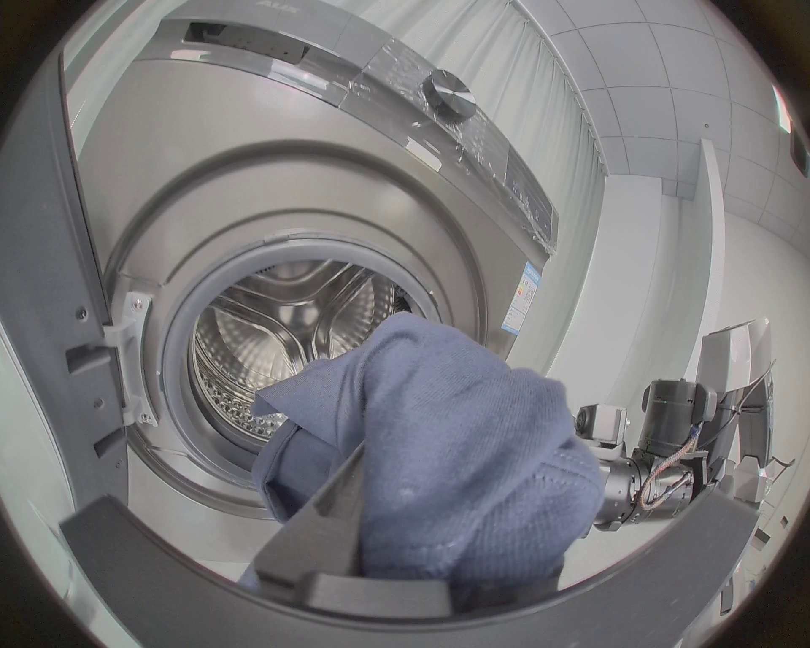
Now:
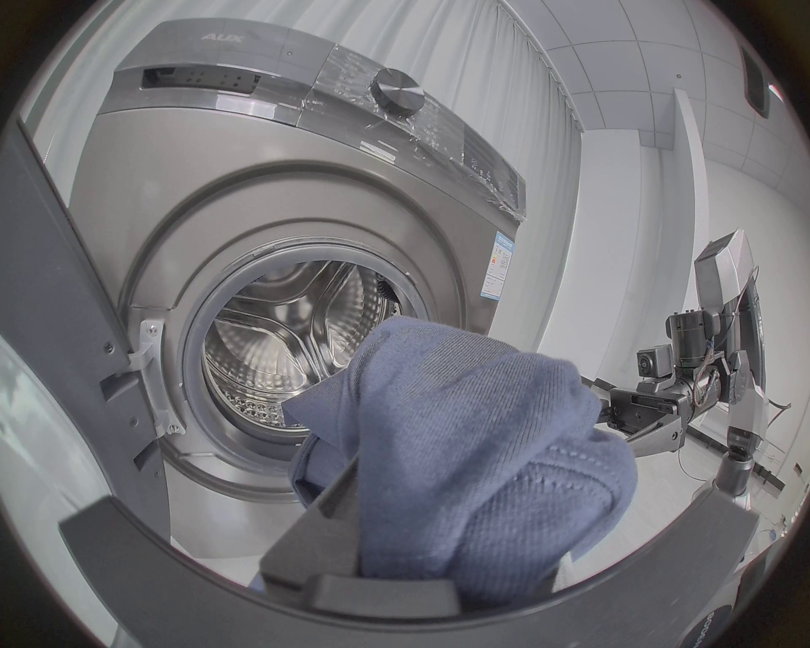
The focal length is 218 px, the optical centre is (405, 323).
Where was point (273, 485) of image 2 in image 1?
[245, 497]
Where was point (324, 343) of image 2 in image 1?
[325, 353]
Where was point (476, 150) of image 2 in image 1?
[518, 173]
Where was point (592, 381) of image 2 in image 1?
hidden
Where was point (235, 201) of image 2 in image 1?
[255, 176]
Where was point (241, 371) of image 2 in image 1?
[235, 367]
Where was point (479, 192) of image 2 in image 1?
[515, 217]
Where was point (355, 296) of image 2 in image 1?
[365, 309]
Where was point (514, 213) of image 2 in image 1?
[546, 245]
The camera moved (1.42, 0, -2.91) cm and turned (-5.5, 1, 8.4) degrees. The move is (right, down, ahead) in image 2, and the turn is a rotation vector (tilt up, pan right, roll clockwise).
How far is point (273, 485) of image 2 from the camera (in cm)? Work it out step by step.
In image 1: (245, 497)
Lens distortion: too large to triangulate
Depth by eye ≈ 24.3 cm
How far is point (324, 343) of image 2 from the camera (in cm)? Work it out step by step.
In image 1: (325, 353)
Lens distortion: small
Without the rotation = (325, 353) rotated by (5.5, -1, -8.4) degrees = (325, 344)
Shift in x = 325 - 324 = 1 px, too small to triangulate
Depth by eye ≈ 53.1 cm
